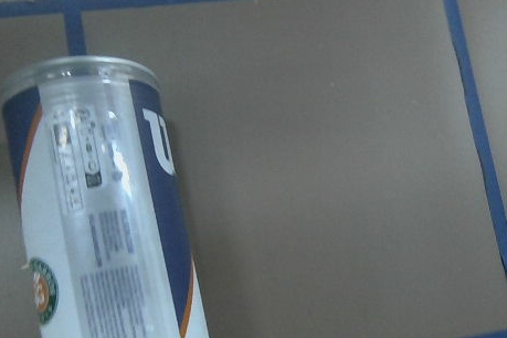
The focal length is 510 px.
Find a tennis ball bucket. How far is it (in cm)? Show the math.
Position in the image: (115, 314)
Edge pixels: (35, 291), (194, 267)
Size in pixels = √((194 − 35)² + (291 − 267)²) = 161 px
Real size ≈ 6.9 cm
Depth = focal length × real size / size in pixels = 510 × 6.9 / 161 = 21.9 cm
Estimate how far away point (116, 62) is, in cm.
22.8
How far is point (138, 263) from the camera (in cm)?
21.8
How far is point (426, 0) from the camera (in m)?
0.336
